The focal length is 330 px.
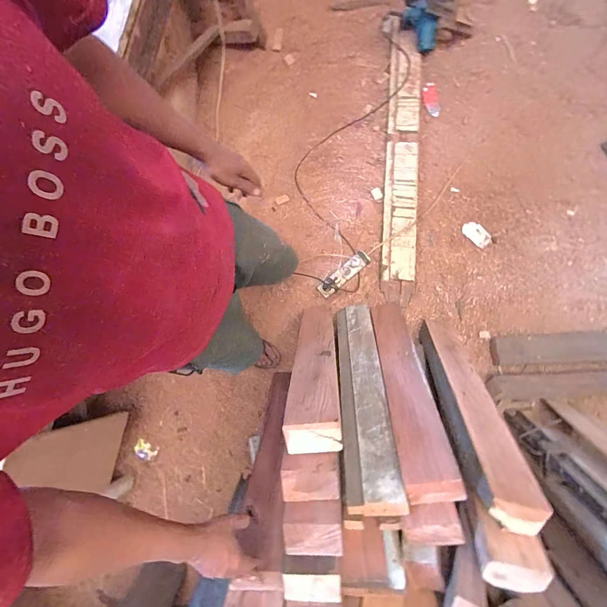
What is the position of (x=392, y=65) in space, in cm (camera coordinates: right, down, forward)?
(45.8, -122.6, 171.6)

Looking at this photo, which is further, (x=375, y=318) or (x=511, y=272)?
(x=511, y=272)

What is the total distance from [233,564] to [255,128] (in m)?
1.80

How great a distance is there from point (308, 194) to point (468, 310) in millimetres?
894

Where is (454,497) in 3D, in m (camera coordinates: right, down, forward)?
(0.318, 0.410, 0.701)

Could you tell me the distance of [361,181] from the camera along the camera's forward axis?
1.56 m

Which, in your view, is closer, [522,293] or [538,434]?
[538,434]

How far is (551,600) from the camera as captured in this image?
854 millimetres

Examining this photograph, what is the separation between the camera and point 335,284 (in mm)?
1402

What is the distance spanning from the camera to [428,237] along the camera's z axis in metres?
1.51

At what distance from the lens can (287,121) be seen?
1725 millimetres

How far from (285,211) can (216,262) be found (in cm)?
116.0

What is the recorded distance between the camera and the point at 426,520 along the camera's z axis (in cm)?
69.4

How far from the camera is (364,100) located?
168.7 cm

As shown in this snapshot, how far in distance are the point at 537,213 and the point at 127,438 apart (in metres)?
2.09

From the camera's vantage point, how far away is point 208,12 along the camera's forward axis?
4.958 feet

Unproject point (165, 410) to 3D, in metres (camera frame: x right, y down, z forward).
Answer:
(-0.590, 0.460, 1.425)

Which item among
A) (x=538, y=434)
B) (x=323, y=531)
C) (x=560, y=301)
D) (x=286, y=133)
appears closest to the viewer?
(x=323, y=531)

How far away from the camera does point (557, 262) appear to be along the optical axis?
152.3 cm

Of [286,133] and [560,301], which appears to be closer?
[560,301]

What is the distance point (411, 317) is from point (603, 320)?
0.85 metres

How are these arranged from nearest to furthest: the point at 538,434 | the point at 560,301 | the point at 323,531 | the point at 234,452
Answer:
the point at 323,531 < the point at 538,434 < the point at 234,452 < the point at 560,301

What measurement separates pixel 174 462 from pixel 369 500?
977mm
